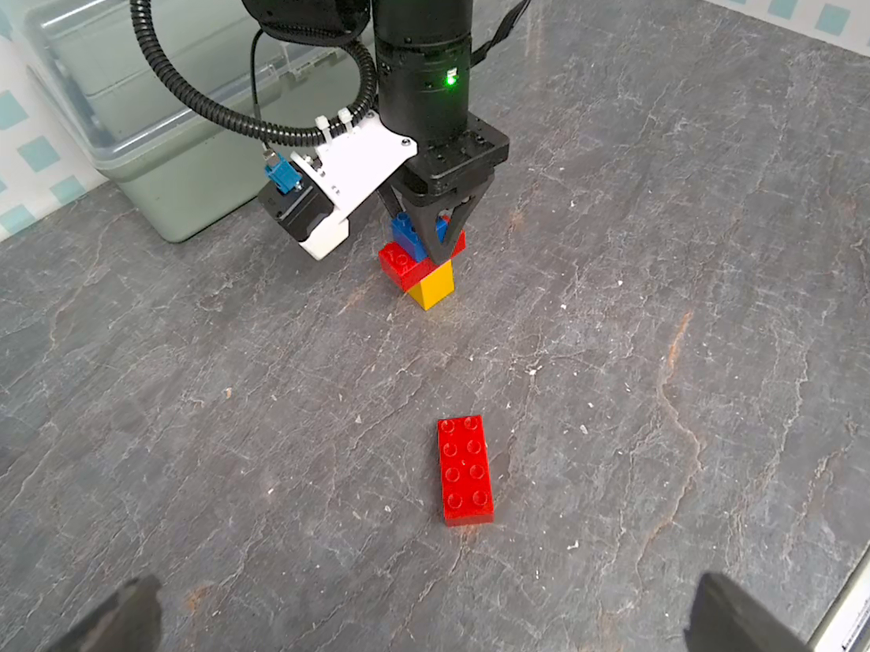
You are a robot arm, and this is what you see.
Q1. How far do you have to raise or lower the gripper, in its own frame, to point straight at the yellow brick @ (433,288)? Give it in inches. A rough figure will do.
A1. down 4 inches

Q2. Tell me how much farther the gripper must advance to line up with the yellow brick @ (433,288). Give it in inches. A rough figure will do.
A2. 13 inches

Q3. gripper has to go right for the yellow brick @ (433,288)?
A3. yes

